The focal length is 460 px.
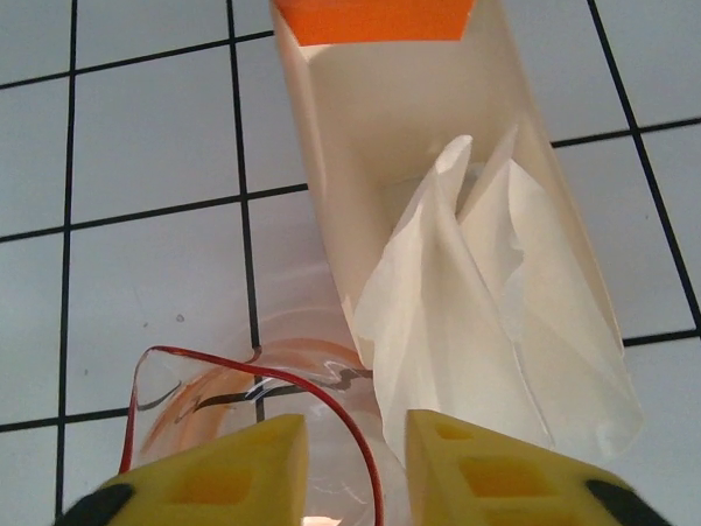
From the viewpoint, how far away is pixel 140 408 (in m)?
0.21

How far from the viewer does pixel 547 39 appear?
0.25m

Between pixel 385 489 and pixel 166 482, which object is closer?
pixel 166 482

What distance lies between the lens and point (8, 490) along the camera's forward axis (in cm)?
21.4

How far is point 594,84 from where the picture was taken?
0.779 feet

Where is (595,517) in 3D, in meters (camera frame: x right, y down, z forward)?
(0.029, 0.030, 0.055)

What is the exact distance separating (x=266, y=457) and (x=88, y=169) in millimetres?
243

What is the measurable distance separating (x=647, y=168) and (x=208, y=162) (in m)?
0.22

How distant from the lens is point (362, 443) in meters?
0.20

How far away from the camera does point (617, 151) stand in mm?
227

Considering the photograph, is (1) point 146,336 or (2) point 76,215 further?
(2) point 76,215

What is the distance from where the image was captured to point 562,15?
249 mm

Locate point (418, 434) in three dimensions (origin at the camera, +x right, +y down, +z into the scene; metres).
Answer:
(0.011, 0.029, 0.078)

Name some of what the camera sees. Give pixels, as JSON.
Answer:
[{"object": "cream box", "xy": [379, 110]}]

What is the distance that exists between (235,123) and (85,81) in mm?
101

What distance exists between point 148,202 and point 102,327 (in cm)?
6.9

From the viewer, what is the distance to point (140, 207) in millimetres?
246

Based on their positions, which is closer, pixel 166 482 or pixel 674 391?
pixel 166 482
